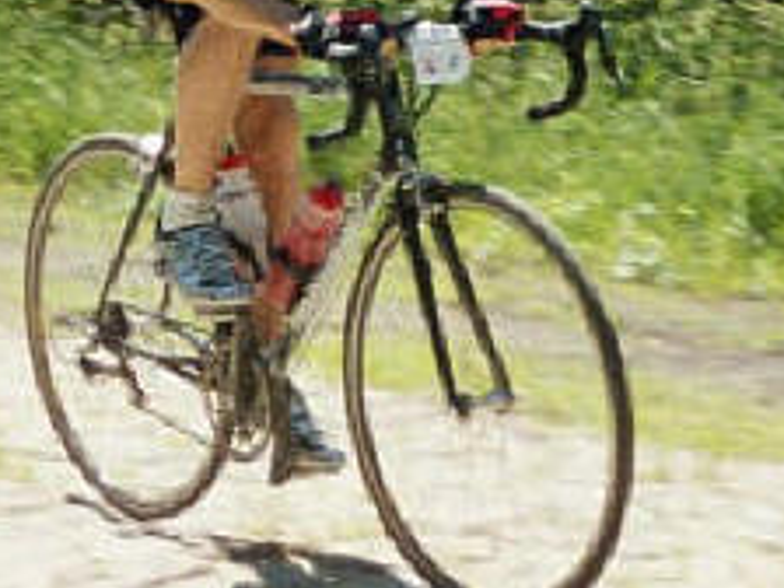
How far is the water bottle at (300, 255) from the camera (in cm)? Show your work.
Endpoints: (342, 186), (270, 298)
True span: about 30.1 cm
Apparent span = sqrt((342 - 270)^2 + (298 - 186)^2) = 133 px
Focal length: about 2620 px
Distance = focal length * true span / apparent span = 2620 * 30.1 / 133 = 592.9 cm
